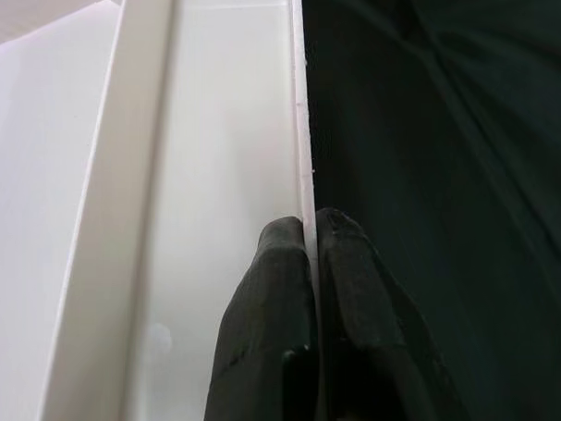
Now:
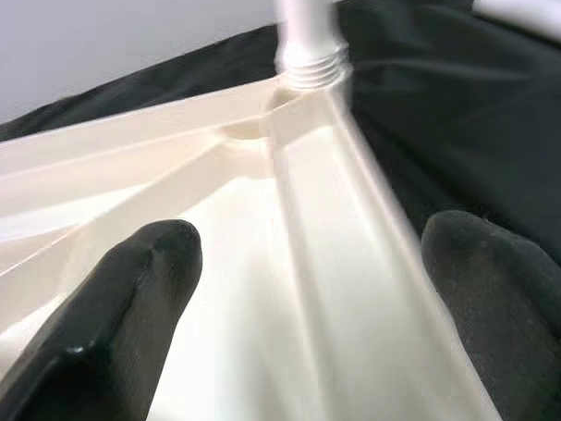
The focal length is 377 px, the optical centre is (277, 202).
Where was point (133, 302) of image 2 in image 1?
on the gripper
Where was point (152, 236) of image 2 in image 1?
on the gripper
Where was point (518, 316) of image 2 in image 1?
on the gripper
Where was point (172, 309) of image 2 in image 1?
on the gripper
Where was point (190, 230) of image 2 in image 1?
on the gripper
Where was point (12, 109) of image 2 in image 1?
out of view
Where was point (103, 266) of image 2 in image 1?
on the gripper
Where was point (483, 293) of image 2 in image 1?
on the gripper
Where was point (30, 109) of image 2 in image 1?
out of view
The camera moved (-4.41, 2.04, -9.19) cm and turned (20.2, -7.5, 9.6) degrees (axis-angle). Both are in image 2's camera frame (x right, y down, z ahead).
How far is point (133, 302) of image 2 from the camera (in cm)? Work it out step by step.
Match in image 1: it moves with the camera, so can't triangulate
Depth by eye ~ 6.3 cm
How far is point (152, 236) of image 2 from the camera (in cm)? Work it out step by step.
Match in image 1: it moves with the camera, so can't triangulate
Depth by eye ~ 8.0 cm
